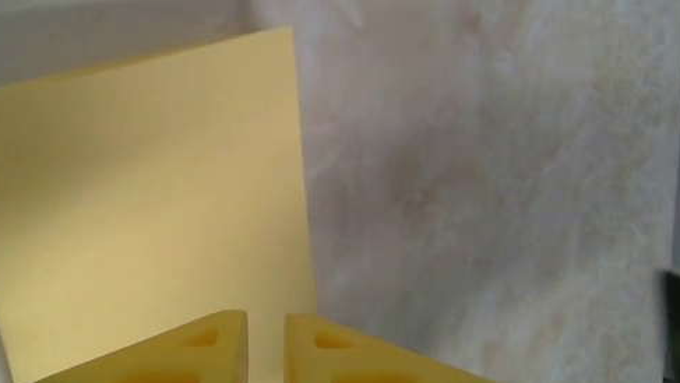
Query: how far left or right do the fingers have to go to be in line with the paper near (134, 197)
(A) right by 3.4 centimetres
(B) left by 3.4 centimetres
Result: (B)
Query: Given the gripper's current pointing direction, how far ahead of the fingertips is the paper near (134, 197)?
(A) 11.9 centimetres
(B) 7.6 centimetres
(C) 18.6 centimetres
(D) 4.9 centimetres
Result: (D)
